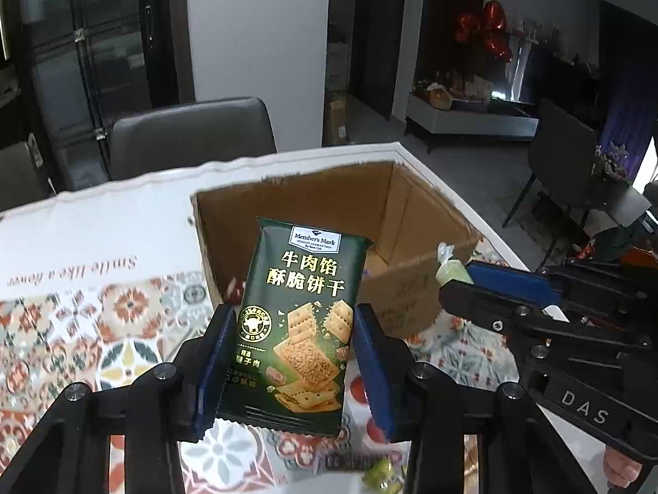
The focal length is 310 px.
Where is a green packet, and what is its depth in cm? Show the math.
Location: (295, 319)
Endpoints: (238, 318), (349, 338)
Size in pixels = √((349 − 238)² + (338 − 318)²) = 113 px
Physical size ≈ 4.3 cm
Depth = focal length × physical size ÷ size in pixels = 310 × 4.3 ÷ 113 = 11.8 cm
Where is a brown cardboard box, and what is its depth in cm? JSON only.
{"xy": [380, 202], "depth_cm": 37.8}
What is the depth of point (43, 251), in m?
0.434
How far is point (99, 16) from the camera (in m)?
0.912
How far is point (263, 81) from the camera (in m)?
1.271
